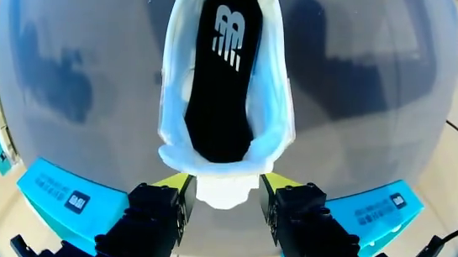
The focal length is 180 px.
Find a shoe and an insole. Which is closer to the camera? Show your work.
Shoe: pixel (204, 78), depth ~ 17.1 cm
Insole: pixel (232, 17), depth ~ 14.7 cm
Depths: 14.7 < 17.1
Closer to the camera: insole
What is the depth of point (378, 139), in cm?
24.9
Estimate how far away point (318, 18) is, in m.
0.183
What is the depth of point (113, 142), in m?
0.249
